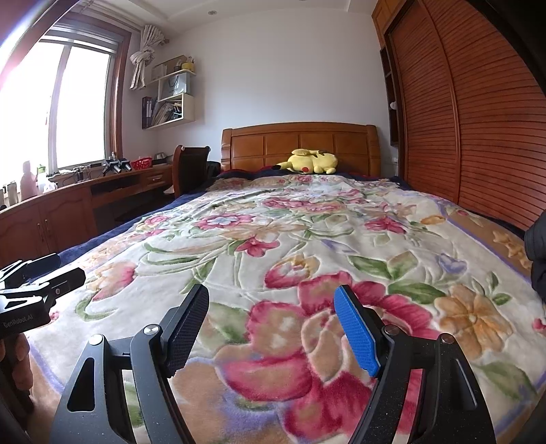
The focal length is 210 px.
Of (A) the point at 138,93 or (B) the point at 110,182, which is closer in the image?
(B) the point at 110,182

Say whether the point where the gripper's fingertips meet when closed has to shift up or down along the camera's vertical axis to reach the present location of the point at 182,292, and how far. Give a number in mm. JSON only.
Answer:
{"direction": "down", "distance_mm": 62}

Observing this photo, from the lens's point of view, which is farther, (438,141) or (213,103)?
(213,103)

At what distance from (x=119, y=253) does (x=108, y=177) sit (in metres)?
1.093

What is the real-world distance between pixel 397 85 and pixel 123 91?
239.8 centimetres

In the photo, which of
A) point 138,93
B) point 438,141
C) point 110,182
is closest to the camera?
point 438,141

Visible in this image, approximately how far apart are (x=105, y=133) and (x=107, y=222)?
0.925 m

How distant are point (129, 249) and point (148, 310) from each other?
0.287 meters

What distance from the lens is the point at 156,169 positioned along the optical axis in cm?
163.9

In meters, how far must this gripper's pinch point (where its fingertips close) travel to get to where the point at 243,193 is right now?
1.110

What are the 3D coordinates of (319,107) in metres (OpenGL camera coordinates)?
(0.458, 1.162, -1.668)

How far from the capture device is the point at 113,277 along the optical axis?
33.2 cm

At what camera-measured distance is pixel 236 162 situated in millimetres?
1833

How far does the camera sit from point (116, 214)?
128.1 centimetres

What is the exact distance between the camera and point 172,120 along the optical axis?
1.725 m

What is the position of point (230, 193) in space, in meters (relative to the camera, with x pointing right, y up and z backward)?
(-0.232, 0.229, -1.203)

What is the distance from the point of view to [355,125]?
164.0 centimetres

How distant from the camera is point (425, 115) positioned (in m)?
0.783

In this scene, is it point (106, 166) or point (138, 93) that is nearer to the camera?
point (106, 166)

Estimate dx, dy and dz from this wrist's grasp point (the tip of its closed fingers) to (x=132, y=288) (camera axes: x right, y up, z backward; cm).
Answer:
(-24.9, -6.4, -17.9)

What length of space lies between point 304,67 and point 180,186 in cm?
160.0

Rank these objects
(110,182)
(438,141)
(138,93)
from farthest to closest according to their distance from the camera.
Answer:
(138,93), (110,182), (438,141)

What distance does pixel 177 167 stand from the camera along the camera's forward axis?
4.135ft

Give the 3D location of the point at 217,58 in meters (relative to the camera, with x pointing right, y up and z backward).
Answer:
(-0.559, 1.830, -1.605)

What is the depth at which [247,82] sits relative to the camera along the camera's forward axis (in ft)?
5.496

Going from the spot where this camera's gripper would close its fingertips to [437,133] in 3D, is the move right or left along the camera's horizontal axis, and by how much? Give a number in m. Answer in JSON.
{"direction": "right", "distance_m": 0.824}

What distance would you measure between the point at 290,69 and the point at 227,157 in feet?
3.575
